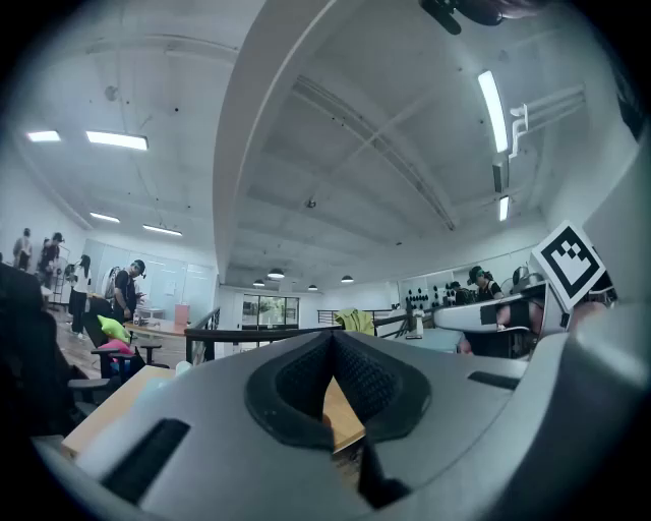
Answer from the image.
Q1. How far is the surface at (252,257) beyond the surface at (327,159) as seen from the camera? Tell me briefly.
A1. Estimated 3.66 m.

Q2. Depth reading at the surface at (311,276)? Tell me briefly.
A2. Roughly 7.81 m.

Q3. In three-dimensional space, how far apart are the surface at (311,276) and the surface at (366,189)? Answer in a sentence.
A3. I'd say 5.55 m.

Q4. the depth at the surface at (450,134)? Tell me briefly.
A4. Close to 1.59 m.

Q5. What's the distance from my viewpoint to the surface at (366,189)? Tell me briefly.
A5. Looks like 3.10 m.

